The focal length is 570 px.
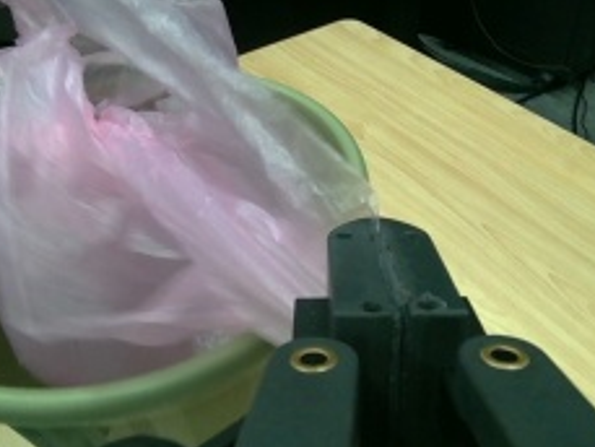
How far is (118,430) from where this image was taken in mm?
191

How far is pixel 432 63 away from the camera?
0.72 meters

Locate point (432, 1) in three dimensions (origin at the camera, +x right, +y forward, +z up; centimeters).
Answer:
(43.9, 180.3, 71.9)

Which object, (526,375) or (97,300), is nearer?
(526,375)

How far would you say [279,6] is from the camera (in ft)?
5.45

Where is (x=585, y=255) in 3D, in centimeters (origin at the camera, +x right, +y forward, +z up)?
(24.7, 47.1, -2.8)

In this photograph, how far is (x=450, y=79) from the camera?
2.265 feet

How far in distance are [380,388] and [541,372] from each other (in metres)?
0.02

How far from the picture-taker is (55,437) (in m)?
0.20

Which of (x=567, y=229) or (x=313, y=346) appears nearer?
(x=313, y=346)

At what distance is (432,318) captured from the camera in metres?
0.08

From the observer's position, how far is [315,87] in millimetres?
695

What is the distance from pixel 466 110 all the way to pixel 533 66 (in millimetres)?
1310

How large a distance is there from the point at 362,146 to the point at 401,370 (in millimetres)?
536

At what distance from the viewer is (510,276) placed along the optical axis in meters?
0.46

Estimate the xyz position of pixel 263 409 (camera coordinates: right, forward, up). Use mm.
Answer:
(-4, 61, -20)

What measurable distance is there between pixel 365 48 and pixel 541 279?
1.418 ft

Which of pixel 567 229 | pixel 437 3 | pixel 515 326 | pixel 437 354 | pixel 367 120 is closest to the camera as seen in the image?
pixel 437 354

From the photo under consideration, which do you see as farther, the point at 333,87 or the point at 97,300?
the point at 333,87

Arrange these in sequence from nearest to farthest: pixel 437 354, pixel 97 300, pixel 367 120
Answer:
pixel 437 354
pixel 97 300
pixel 367 120

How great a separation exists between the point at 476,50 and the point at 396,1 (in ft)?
1.02

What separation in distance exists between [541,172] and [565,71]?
54.92 inches

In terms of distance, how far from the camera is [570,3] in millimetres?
1589
